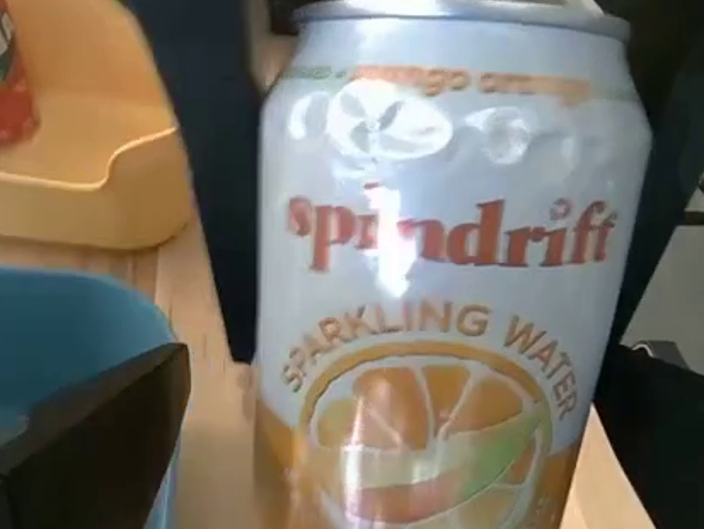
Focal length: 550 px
(1) Work out how far the silver Spindrift orange can seen at (438,321) is from the camera's viewpoint. Reply in plain English.
Solution: I'd estimate 2.8 inches.
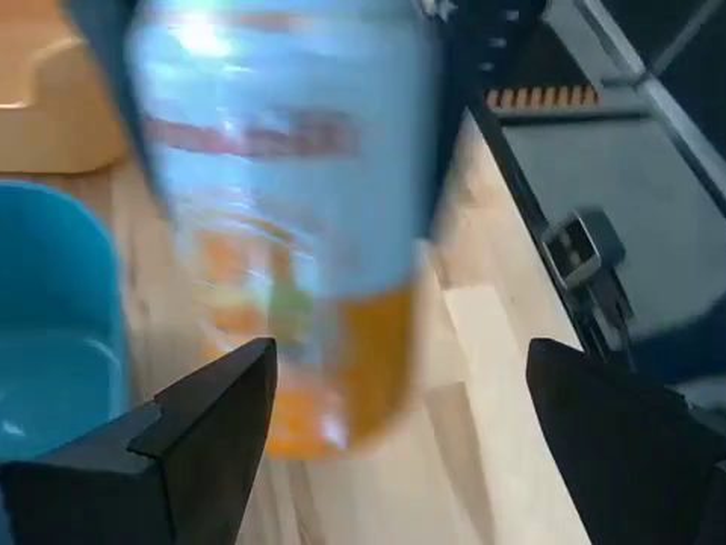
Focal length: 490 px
(2) Work out how far the can seen at (288,227) is from the camera's viewpoint. Reply in plain English.
Solution: I'd estimate 4.3 inches.
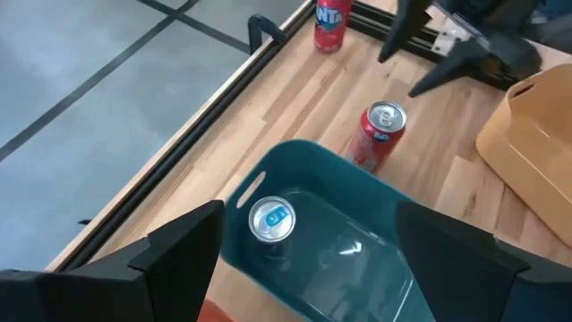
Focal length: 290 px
(3) Work out how far the silver can seen at (271,220) is from the camera's viewpoint. Reply in plain English.
Solution: I'd estimate 12.6 inches.
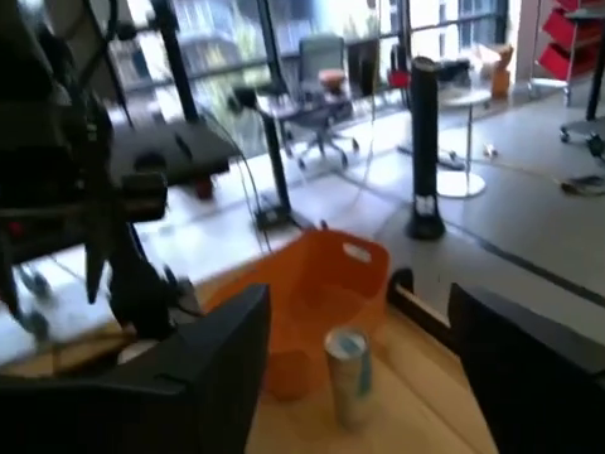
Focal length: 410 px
(4) Work out how far the silver can seen at (345,360) is from the camera's viewpoint. Reply in plain English.
Solution: I'd estimate 18.1 inches.
